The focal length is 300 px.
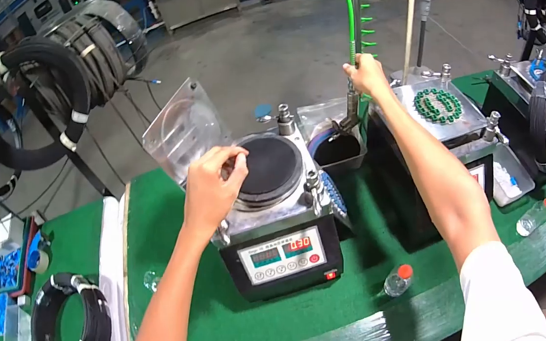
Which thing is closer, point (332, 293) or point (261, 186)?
point (261, 186)

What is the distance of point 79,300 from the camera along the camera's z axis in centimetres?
73.8

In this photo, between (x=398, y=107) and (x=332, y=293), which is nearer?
(x=398, y=107)

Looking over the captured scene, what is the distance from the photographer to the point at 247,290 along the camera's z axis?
570mm

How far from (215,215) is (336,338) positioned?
38.1cm

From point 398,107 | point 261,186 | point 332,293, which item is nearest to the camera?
point 398,107

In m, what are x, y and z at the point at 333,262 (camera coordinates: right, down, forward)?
(0.119, 0.183, 0.571)

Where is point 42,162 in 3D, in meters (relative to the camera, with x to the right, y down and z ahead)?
(-0.692, -0.032, 0.707)

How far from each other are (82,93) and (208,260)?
0.536 metres

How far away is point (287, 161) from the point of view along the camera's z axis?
0.536 metres

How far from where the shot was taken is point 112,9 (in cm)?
67.8

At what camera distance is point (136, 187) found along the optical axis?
951 mm

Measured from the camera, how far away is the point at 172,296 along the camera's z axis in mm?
356

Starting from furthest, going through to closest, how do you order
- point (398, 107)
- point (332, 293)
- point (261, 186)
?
point (332, 293)
point (261, 186)
point (398, 107)

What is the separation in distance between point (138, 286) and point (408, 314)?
68.1 cm

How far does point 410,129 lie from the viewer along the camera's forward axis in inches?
15.73

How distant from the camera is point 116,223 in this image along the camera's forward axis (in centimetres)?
89.7

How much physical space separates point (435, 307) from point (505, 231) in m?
0.287

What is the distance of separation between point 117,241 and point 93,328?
29.8cm

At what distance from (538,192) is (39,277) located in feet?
5.670

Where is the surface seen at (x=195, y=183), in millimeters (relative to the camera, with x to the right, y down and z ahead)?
(-112, 18, 423)

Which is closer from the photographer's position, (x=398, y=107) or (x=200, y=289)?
(x=398, y=107)

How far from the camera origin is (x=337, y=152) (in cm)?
75.1
